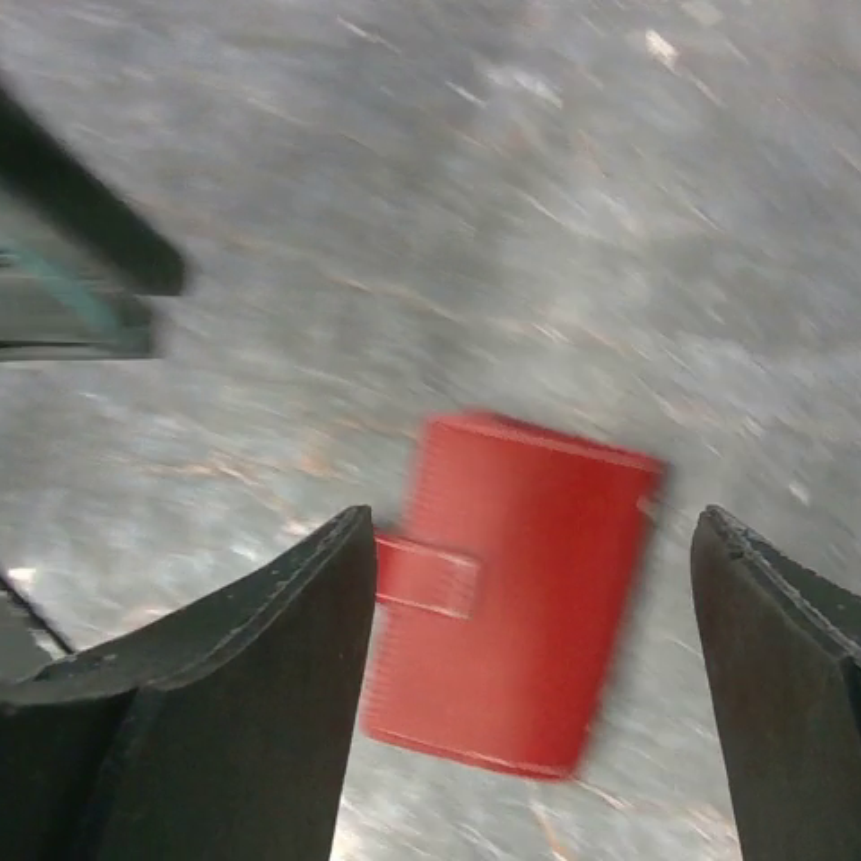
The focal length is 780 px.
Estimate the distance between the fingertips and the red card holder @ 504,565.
roughly 96 mm
